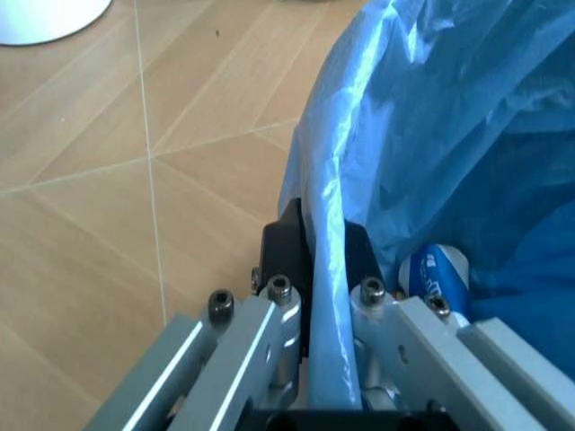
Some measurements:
What's the camera depth reading for the point at (x=145, y=94)?
(A) 353.2 centimeters (B) 110.4 centimeters (C) 197.5 centimeters (D) 61.8 centimeters

D

Give the depth of the point at (x=537, y=103) relative to the camera.
(A) 24.0 centimeters (B) 10.2 centimeters (C) 15.7 centimeters (D) 6.7 centimeters

C

depth from camera for the point at (x=395, y=195)
(A) 3.1 centimeters (B) 20.4 centimeters (C) 5.8 centimeters (D) 10.8 centimeters

B

The point at (x=334, y=28) farther than the point at (x=436, y=112) by?
(A) 112.9 centimeters (B) 62.0 centimeters (C) 205.6 centimeters

B

What is the Euclidean distance between the point at (x=436, y=112) and the point at (x=188, y=277)?
(A) 8.7 centimeters (B) 18.6 centimeters (C) 39.5 centimeters

C

